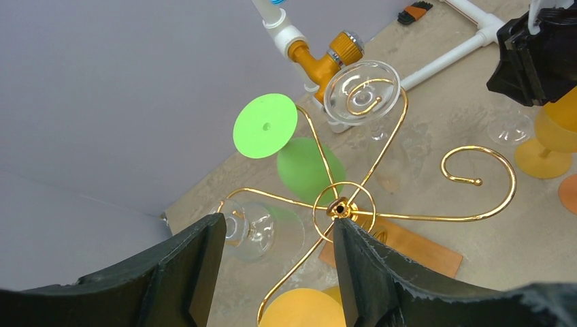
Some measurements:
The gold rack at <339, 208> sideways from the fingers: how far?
4.8 cm to the right

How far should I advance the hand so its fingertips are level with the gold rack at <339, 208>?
6.0 cm

